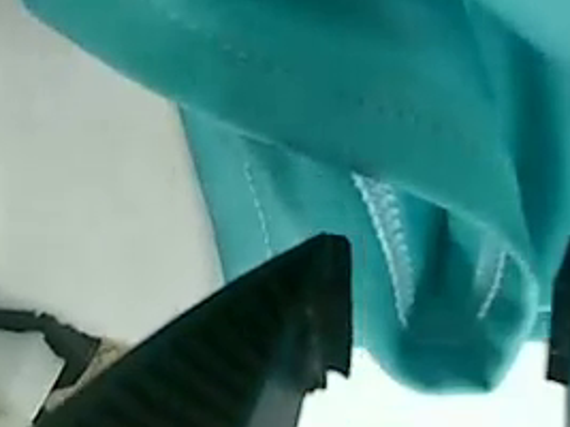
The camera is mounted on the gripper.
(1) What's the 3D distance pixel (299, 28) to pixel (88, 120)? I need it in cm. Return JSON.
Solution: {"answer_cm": 5.2}
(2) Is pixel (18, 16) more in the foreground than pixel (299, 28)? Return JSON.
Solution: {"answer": false}
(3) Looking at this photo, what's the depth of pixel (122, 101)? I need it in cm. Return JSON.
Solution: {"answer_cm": 16.0}
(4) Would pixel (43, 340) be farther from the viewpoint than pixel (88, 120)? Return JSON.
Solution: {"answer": true}
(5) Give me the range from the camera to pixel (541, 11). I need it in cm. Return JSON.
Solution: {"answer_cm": 12.3}
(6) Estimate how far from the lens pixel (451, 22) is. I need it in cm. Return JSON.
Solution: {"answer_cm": 12.9}
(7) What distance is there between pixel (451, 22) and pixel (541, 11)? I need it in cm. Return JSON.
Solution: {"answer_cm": 1.3}
